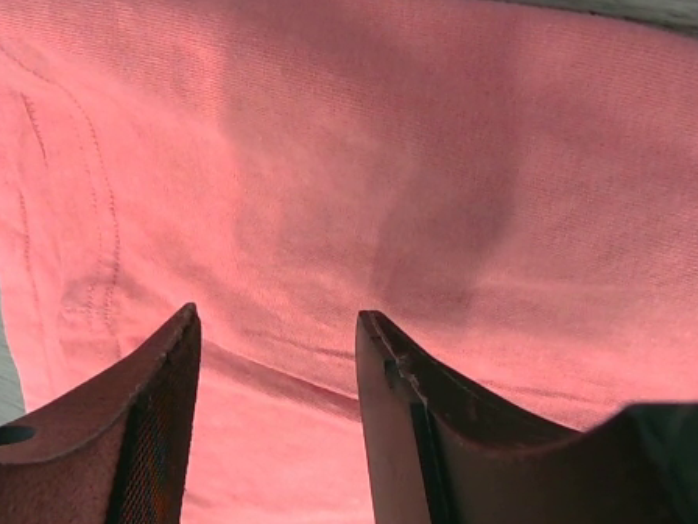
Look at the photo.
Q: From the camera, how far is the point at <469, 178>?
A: ~13.7 cm
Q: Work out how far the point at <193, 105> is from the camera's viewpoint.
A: ~13.9 cm
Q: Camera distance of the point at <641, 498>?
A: ~3.9 cm
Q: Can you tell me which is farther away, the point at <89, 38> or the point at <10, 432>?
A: the point at <89, 38>
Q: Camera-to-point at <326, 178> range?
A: ~15.0 cm
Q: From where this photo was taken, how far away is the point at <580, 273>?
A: ~14.0 cm
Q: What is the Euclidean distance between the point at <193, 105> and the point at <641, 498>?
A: ~12.5 cm
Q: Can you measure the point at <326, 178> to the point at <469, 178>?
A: ~3.5 cm
